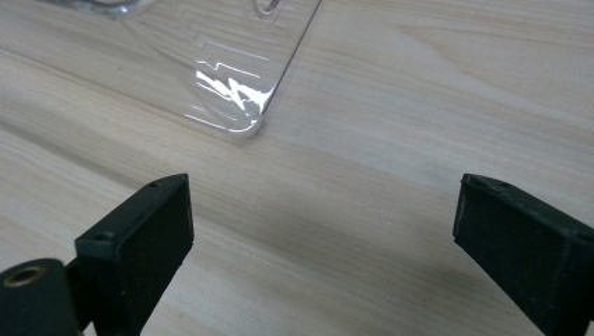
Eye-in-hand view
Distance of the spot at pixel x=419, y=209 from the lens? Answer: ~12 cm
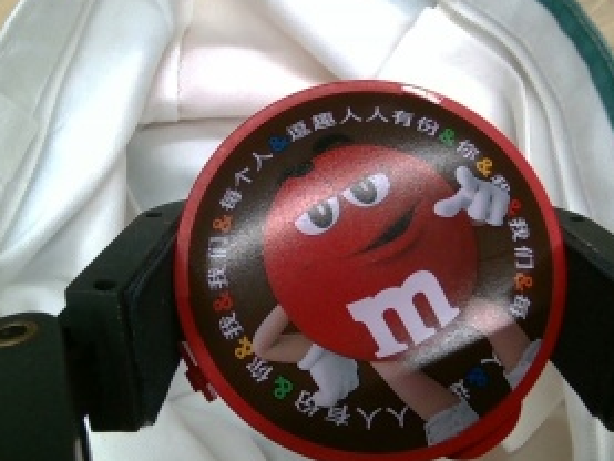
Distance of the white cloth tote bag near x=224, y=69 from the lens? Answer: ~23 cm
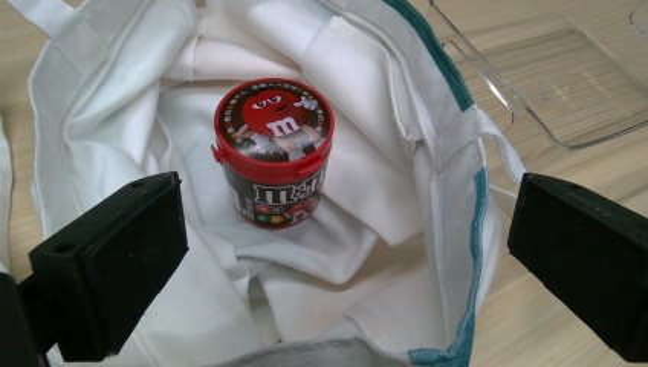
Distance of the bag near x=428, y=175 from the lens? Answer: ~18 cm
